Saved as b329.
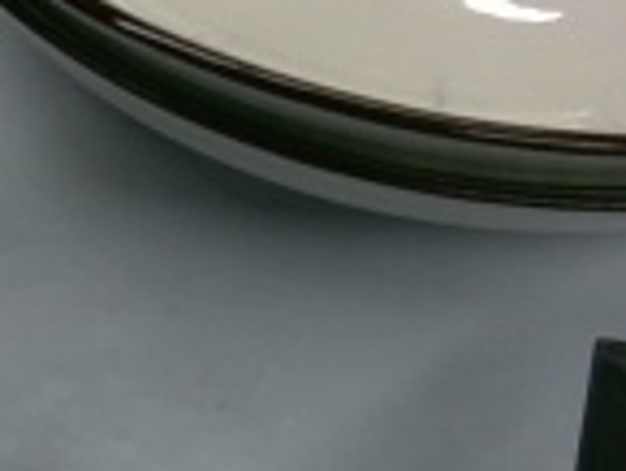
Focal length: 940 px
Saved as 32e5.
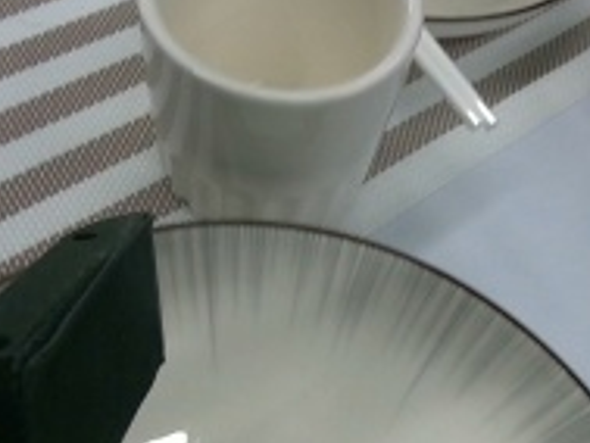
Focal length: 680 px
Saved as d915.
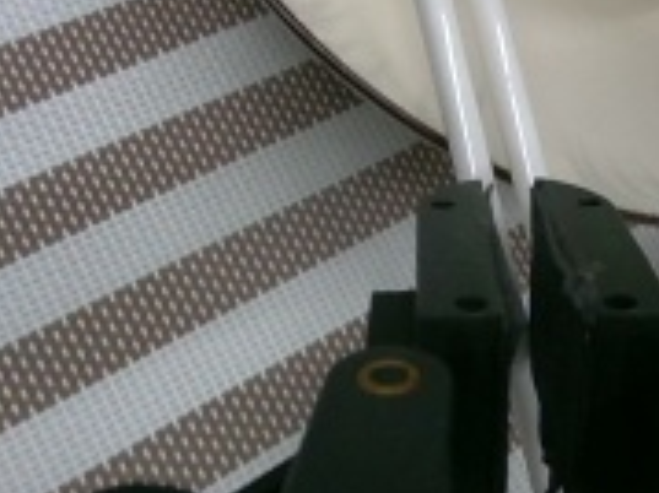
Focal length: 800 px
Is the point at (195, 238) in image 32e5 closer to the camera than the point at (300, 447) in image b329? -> No
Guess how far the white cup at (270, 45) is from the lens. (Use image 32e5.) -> Approximately 19.5 cm
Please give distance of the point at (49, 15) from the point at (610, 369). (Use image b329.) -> Approximately 6.9 cm
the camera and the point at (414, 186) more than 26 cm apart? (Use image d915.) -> No
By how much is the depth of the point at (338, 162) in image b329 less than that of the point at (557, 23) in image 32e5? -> 15.3 cm
